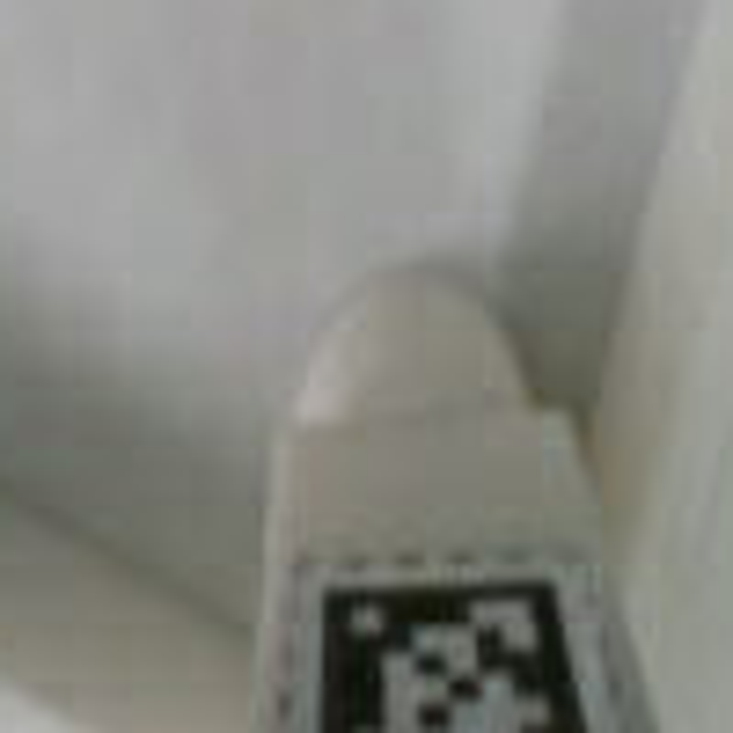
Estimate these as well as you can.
1. Distance of the spot at pixel (472,84) from the lens?
~0.142 m
2. Do you think the spot at pixel (106,142) or the spot at pixel (538,626) is closer to the camera?
the spot at pixel (538,626)
3. The spot at pixel (311,406) is how far from the camera?
~0.142 m
4. Work out how far the spot at pixel (120,436) is from the camera's viewpoint.
~0.149 m
